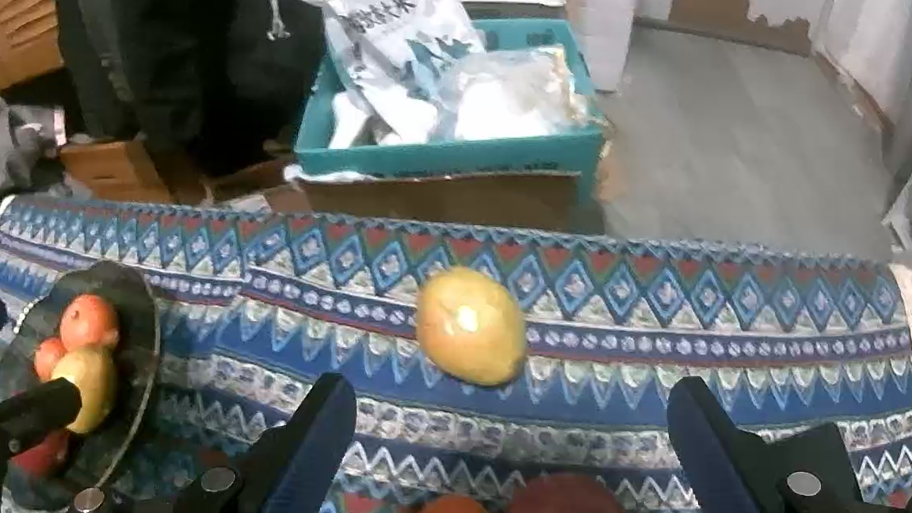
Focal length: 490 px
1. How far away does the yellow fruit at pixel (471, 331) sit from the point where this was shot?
0.297 m from the camera.
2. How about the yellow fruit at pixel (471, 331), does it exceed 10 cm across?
No.
